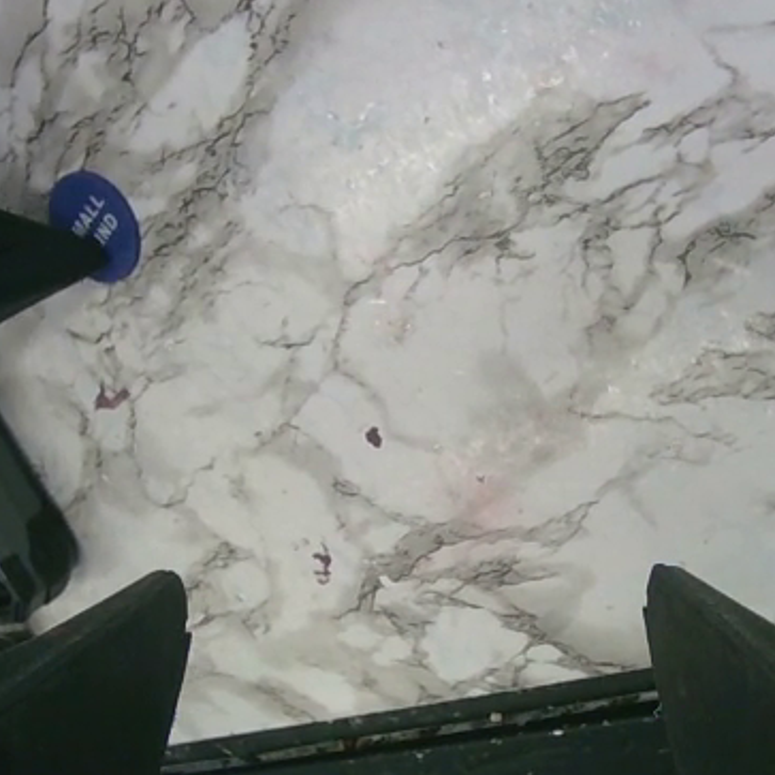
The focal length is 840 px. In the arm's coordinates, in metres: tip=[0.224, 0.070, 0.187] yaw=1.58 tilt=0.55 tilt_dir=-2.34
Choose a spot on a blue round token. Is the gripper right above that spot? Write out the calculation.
Blue round token: pixel (88, 208)
Going straight down, the gripper lands at: (638, 309)
Gap right in the picture ≈ -0.237 m
Gap up in the picture ≈ 0.023 m
Picture right, in the arm's axes = (cos(yaw), sin(yaw)) = (cos(1.58), sin(1.58)) = (-0.009, 1.000)
Picture up, in the arm's axes = (-sin(yaw), cos(yaw)) = (-1.000, -0.009)
Move = gap right × picture right + gap up × picture up = -0.237 × (-0.009, 1.000) + 0.023 × (-1.000, -0.009) = (-0.021, -0.237) m
Goal = tip + move = (0.224, 0.070) + (-0.021, -0.237) = (0.203, -0.167) m
Distance to move = √((-0.021)² + (-0.237)²) = 0.238 m
Lined up (within 0.02 m)? 0.238 ≥ 0.02, so no
